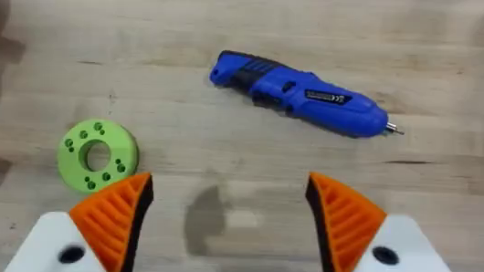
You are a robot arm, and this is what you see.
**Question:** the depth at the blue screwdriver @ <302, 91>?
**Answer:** 0.366 m from the camera.

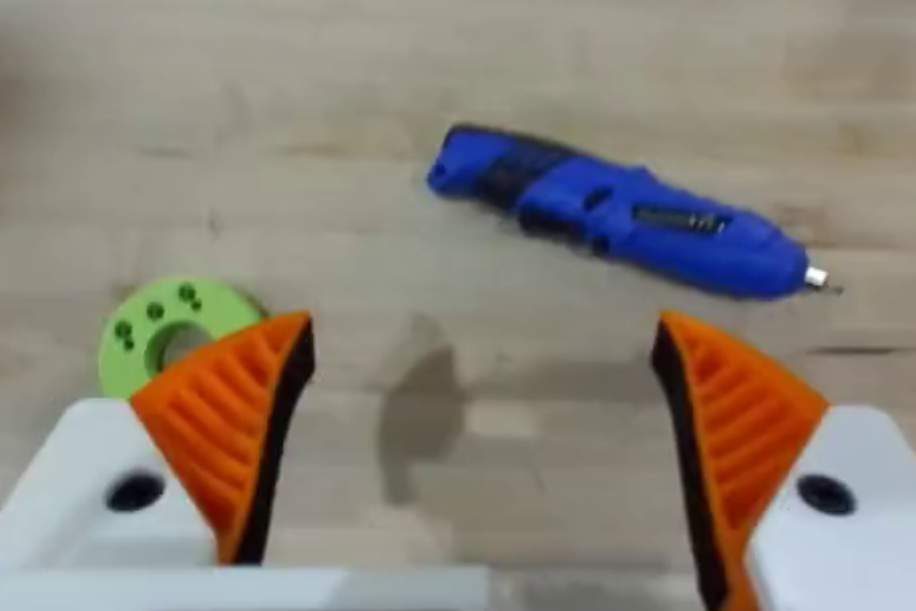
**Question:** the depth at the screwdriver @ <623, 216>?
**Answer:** 0.379 m from the camera.

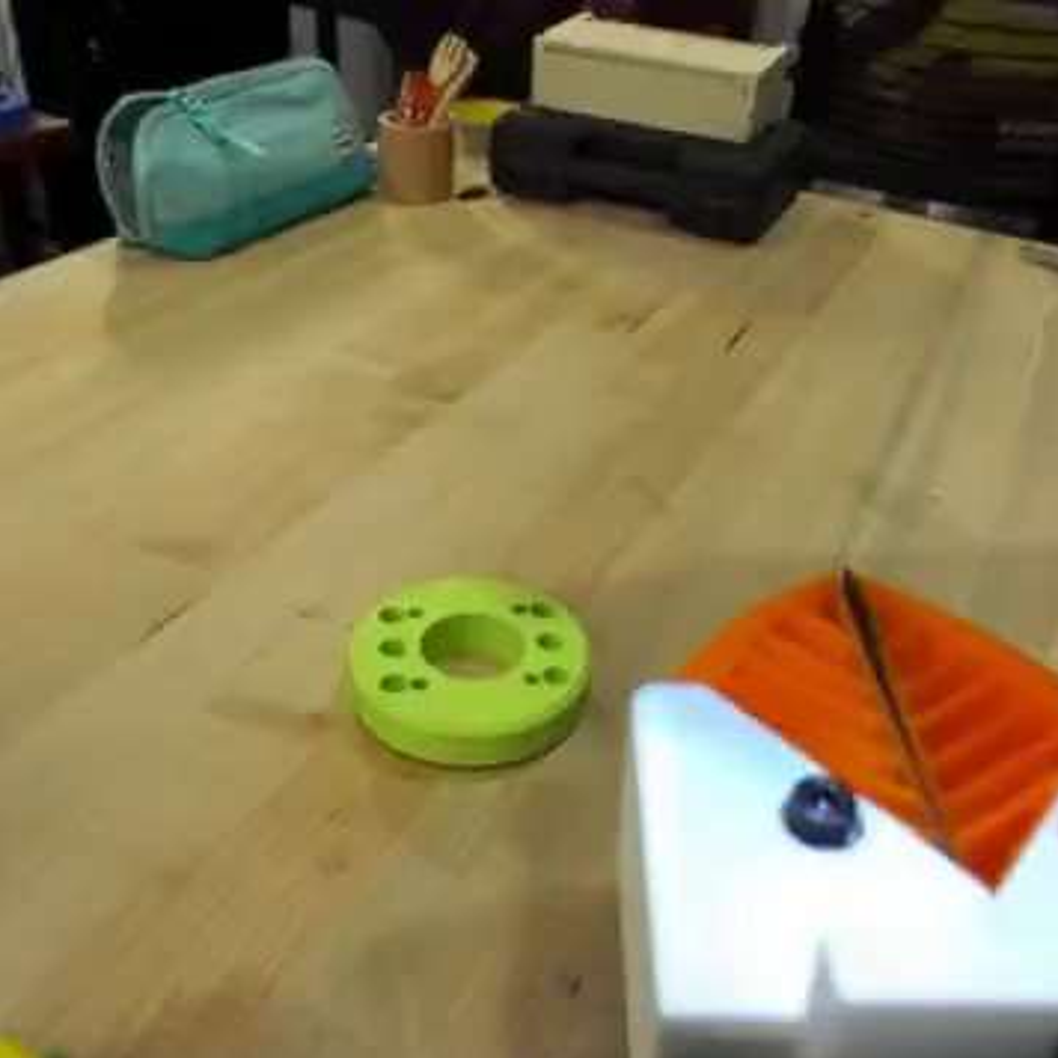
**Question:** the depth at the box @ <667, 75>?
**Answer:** 0.853 m from the camera.

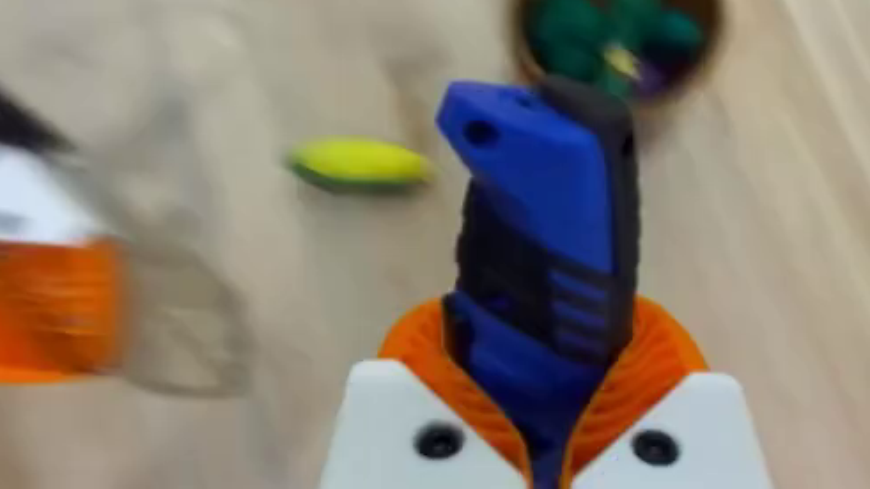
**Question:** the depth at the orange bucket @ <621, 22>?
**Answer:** 0.462 m from the camera.

